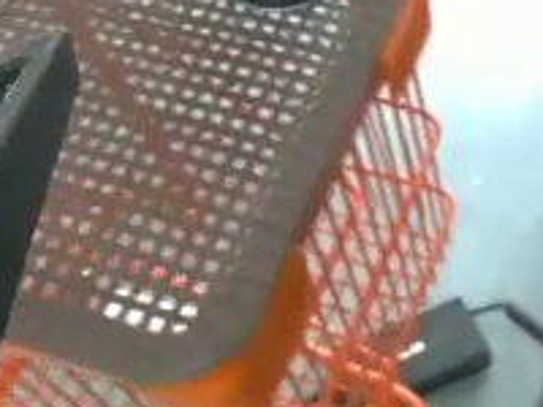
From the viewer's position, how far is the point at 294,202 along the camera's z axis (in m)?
0.337

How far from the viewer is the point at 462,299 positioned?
1.058m

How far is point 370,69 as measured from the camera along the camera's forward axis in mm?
360

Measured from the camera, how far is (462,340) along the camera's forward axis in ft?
3.378

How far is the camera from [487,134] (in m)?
1.203
